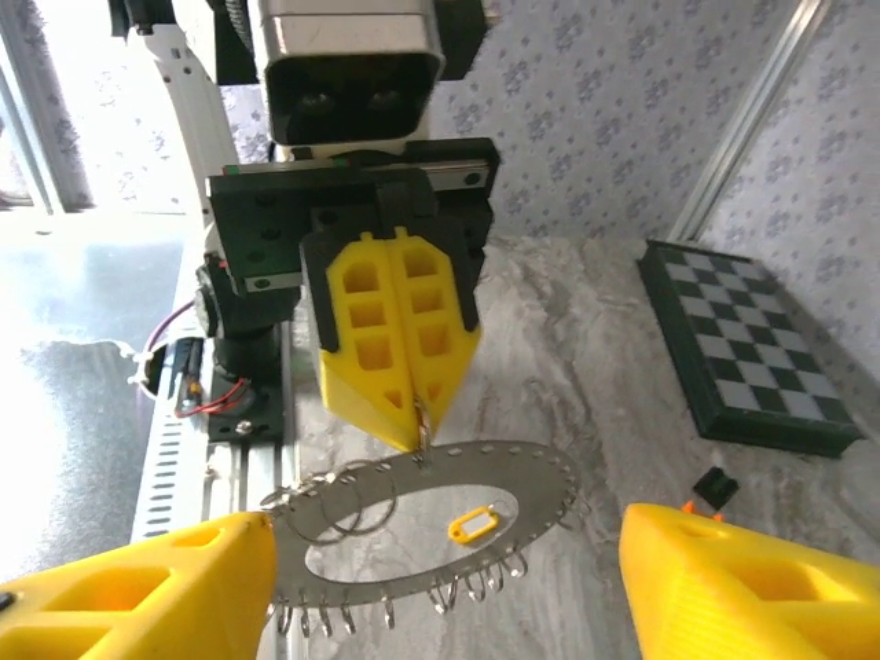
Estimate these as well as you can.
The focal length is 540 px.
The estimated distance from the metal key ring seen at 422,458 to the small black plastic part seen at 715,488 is 19.2 inches.
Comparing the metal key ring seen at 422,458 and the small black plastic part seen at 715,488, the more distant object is the small black plastic part.
